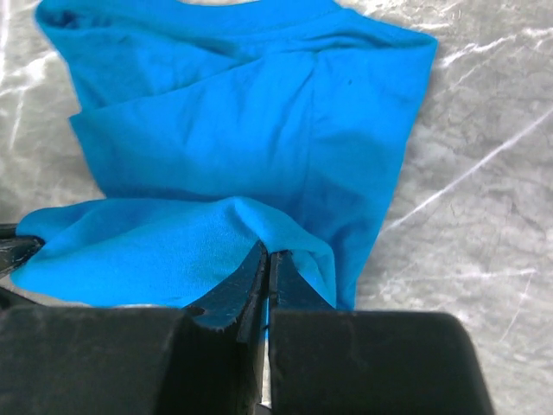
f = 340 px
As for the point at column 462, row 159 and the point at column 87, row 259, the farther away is the point at column 462, row 159.
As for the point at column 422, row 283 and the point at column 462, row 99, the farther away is the point at column 422, row 283.
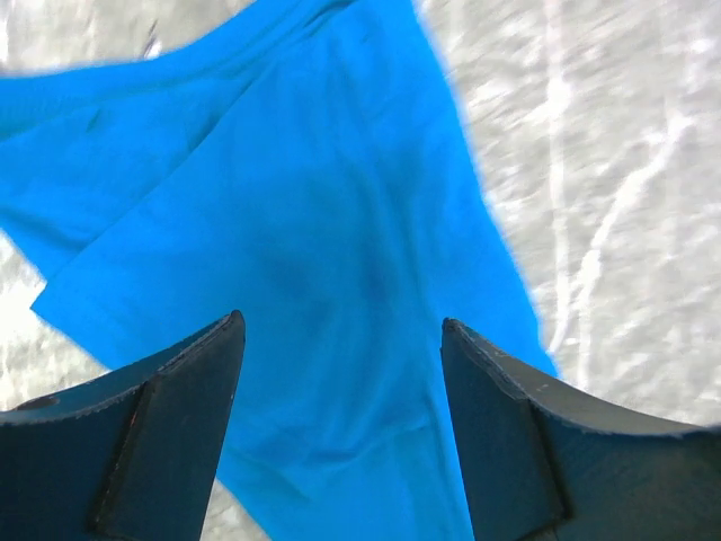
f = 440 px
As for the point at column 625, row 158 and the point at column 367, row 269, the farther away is the point at column 625, row 158.
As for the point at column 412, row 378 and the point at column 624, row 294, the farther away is the point at column 624, row 294.
